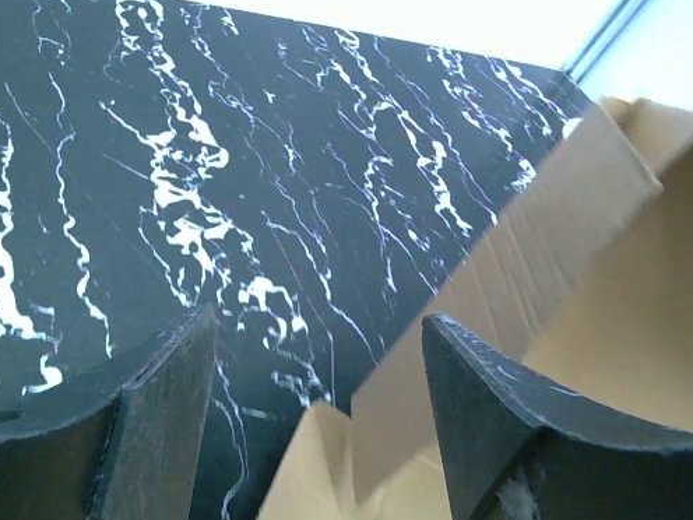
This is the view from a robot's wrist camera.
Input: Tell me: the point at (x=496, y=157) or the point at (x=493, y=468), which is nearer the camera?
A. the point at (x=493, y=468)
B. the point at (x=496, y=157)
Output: A. the point at (x=493, y=468)
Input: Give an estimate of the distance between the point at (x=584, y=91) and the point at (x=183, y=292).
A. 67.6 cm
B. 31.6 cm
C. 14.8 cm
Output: A. 67.6 cm
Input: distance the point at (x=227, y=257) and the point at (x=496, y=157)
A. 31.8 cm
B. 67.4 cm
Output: A. 31.8 cm
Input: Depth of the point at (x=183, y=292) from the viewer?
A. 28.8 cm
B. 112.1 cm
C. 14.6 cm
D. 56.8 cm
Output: A. 28.8 cm
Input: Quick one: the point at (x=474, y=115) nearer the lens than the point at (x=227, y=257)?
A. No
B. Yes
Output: A. No
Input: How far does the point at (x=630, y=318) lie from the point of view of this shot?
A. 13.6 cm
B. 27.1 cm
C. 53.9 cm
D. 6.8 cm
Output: B. 27.1 cm
